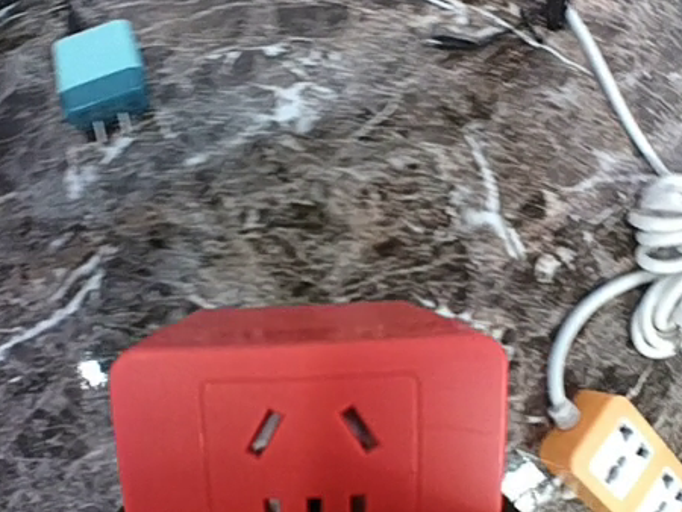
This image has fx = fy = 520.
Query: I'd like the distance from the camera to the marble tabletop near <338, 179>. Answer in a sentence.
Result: It's about 10.1 inches away.
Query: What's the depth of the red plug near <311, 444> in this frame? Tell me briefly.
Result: Maybe 2.8 inches.
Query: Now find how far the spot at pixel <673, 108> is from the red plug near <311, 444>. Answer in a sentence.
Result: I get 14.1 inches.
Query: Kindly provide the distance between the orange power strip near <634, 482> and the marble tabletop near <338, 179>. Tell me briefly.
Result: 8.9 inches or so.
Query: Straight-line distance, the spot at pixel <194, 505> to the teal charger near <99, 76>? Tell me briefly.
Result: Around 8.2 inches.
